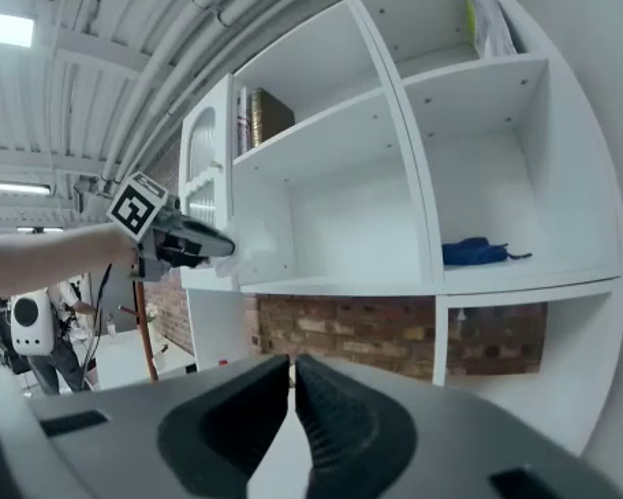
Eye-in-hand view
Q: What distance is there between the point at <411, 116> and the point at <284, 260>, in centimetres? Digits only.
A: 48.7
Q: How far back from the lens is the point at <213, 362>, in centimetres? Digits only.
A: 64.7
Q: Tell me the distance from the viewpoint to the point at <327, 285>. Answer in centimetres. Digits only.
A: 35.0
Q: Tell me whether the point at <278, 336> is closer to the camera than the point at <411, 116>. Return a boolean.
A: false
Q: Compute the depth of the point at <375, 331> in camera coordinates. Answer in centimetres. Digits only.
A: 60.4
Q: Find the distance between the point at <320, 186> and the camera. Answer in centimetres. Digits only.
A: 62.2
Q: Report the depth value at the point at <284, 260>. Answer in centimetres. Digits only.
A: 62.6
